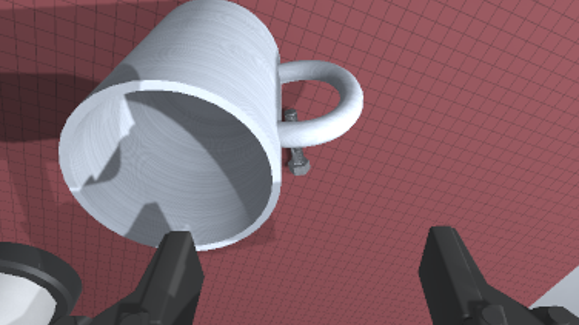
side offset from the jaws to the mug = Left by 2.5 in.
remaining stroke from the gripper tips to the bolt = 4.8 in.
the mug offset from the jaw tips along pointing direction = 3.7 in.
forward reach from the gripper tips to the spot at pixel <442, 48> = 5.4 in.
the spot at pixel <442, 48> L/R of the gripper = Right.
